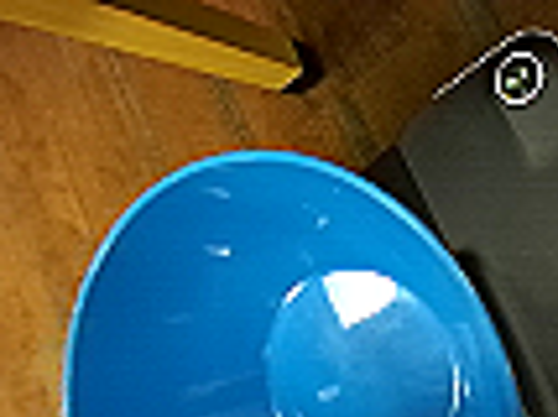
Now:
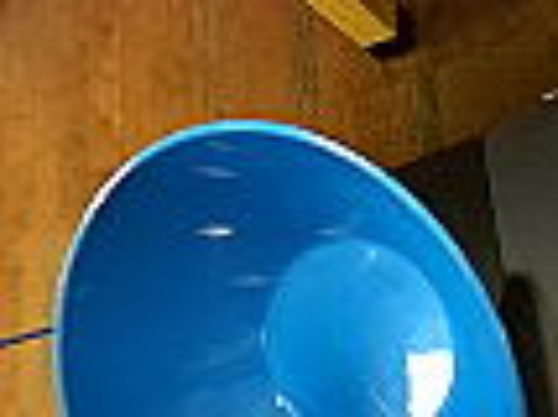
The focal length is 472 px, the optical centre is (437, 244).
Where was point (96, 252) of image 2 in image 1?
moved
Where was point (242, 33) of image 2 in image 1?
[167, 109]
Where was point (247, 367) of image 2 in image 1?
[253, 392]
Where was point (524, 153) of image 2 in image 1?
[435, 149]
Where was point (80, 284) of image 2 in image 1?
moved
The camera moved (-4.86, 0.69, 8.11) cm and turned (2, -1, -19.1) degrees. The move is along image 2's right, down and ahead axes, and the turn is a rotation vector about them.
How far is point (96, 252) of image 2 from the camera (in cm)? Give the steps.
Same point in image 1: it moved, so can't triangulate
Estimated depth ≈ 15.2 cm
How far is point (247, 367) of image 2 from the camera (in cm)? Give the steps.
Same point in image 1: (253, 392)
Lens distortion: small
With the camera's turn undone = (253, 392) rotated by (-2, 1, 19.1) degrees = (220, 341)
Parallax in x = 220 - 247 = -27 px
Pixels from centre = 220 - 437 = -217 px
Depth = (focal length · move right - pixels from centre · move ahead) / parallax = (472 · (-4.86) - (-217) · 8.11) / (-27) = (-2293.92 - (-1759.87)) / (-27) = -534.05 / (-27) = 19.8 cm
